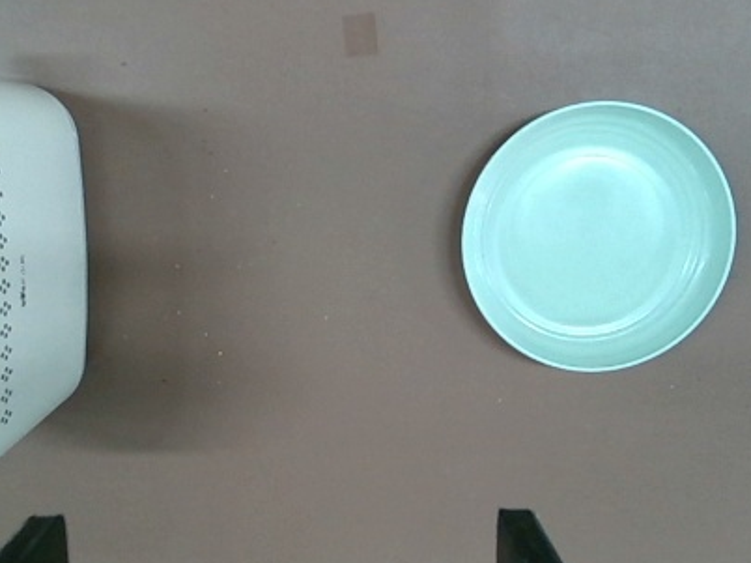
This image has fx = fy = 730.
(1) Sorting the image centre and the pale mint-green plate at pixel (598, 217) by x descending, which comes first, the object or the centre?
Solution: The object.
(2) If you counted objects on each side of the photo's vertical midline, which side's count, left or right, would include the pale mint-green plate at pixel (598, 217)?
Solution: Right.
